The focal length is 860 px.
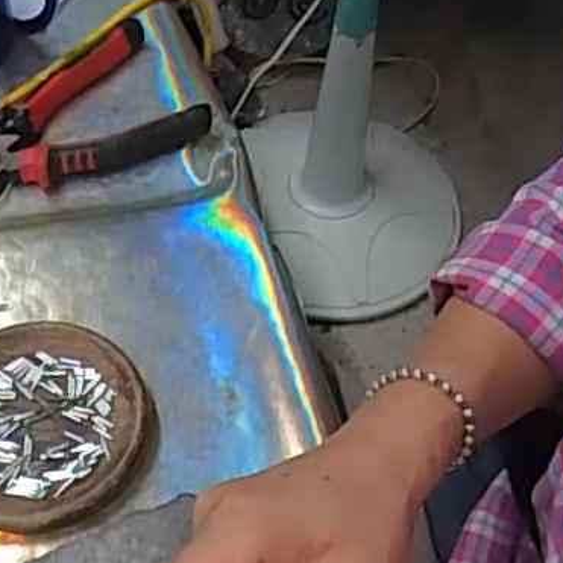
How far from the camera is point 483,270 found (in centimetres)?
41.9

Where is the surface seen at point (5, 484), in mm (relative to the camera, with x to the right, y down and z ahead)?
(-138, 102, 429)

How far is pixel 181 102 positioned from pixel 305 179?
55.5cm

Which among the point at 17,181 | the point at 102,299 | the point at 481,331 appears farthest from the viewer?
the point at 17,181

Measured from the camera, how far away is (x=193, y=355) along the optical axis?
48.5 cm

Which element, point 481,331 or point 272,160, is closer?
point 481,331

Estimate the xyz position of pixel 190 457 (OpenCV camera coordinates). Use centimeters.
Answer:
(-4.8, 9.3, 45.5)

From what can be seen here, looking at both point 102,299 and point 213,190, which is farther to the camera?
point 213,190

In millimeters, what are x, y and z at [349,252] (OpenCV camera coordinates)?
(89, -38, 1131)

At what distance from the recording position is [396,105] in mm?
1365

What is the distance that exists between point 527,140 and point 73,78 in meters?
0.852

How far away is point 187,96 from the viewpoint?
616 mm

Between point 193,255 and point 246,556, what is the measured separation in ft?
0.817

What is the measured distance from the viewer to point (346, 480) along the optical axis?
330 millimetres

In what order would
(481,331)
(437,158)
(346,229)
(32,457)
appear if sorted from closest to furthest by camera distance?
1. (481,331)
2. (32,457)
3. (346,229)
4. (437,158)

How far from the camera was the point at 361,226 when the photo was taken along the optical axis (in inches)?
45.15

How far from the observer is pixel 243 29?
134.0cm

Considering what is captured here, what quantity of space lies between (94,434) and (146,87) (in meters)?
0.285

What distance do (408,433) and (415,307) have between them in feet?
2.548

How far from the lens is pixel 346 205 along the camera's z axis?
1148 mm

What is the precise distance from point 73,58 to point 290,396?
30.4 cm

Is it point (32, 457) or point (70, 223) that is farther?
point (70, 223)

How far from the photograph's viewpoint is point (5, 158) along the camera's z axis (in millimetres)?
548
